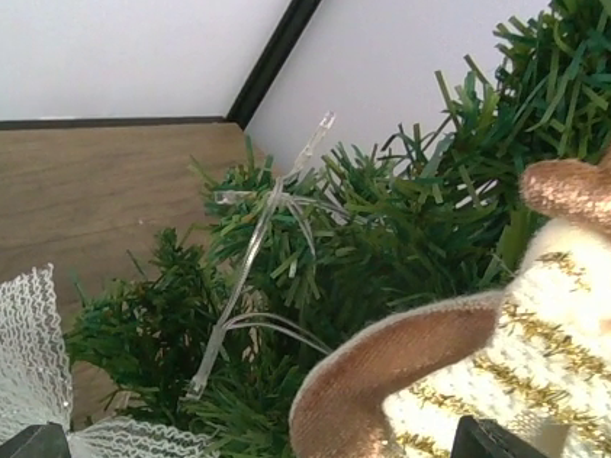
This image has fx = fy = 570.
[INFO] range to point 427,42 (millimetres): 791
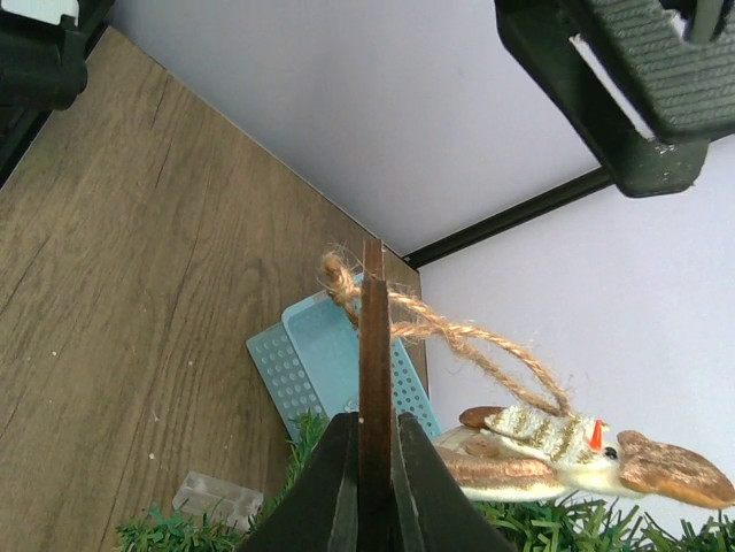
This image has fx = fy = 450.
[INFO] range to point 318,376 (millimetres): 627
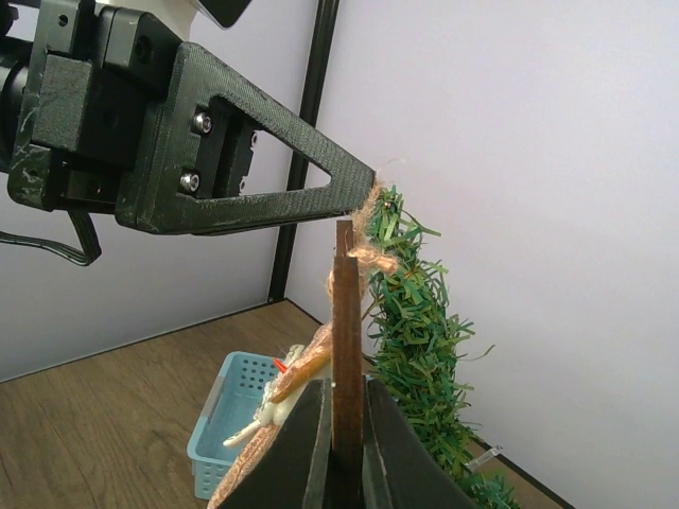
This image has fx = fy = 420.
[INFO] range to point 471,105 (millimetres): 675
